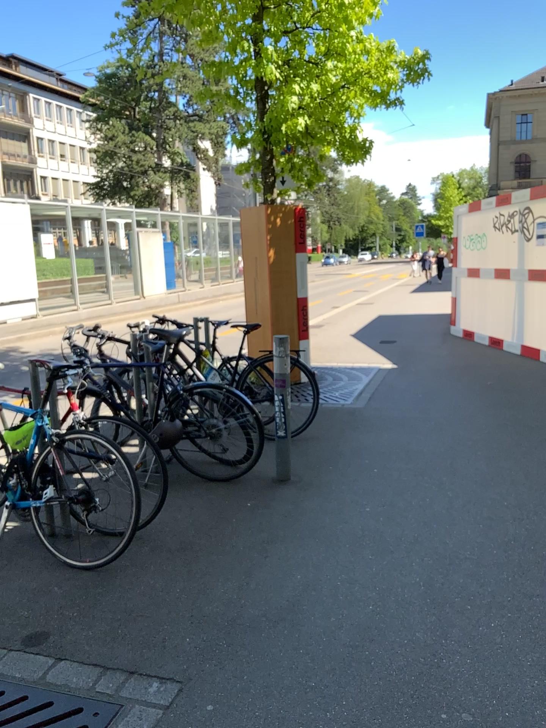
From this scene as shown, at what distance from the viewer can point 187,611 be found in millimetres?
2537

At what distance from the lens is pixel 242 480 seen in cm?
402

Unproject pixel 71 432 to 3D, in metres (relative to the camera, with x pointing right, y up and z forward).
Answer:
(-1.02, -0.36, 3.08)

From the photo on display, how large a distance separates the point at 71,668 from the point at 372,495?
1.98 meters

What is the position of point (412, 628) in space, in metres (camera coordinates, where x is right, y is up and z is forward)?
(0.53, -1.02, 2.34)

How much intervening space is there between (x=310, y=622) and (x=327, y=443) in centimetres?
236

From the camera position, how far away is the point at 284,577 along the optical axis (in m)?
2.76

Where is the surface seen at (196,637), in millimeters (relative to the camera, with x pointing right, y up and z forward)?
(-301, -1063, 2361)

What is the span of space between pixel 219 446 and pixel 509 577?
76.3 inches

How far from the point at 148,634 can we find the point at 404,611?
40.1 inches

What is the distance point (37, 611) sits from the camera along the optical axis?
2.61m

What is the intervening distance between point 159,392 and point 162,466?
800mm

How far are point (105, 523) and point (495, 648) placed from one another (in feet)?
6.99

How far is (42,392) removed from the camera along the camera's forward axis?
3207 millimetres

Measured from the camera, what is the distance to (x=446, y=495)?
3.60m

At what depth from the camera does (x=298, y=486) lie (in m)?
3.87

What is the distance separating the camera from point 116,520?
11.4 feet

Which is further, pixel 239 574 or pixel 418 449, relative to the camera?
pixel 418 449

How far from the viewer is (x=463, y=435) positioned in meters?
4.72
